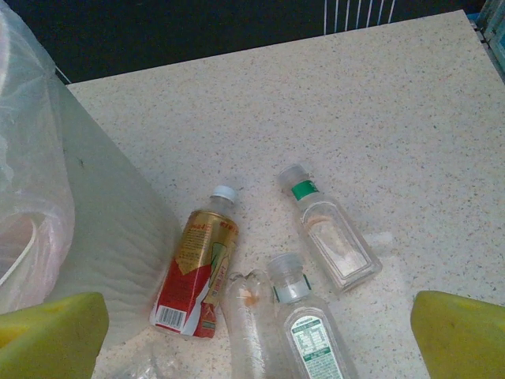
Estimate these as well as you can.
Which half of a mirrored copy of this photo contains the bottle seen at <339, 248>, left or right?
Left
If I pad the canvas so the bottle seen at <339, 248> ends up centred, which side needs no padding, right or left?
Left
